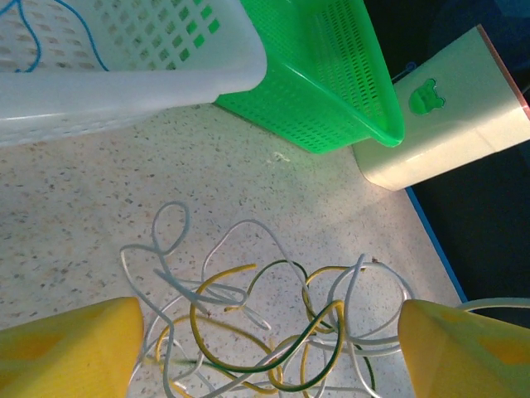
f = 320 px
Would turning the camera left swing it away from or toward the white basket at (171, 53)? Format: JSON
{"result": "toward"}
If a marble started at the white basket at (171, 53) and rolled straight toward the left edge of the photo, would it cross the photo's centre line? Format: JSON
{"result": "no"}
